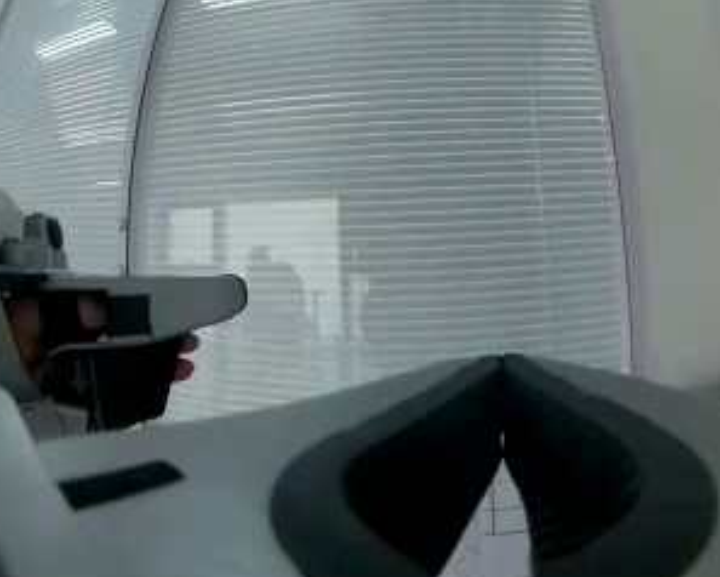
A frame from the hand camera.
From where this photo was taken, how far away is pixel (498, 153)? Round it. 61 centimetres.
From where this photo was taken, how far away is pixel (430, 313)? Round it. 69 centimetres.
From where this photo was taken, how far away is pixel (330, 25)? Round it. 67 centimetres.
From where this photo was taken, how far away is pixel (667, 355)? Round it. 53 centimetres.
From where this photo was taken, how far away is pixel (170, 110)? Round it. 81 centimetres.
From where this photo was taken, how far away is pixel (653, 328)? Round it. 53 centimetres.
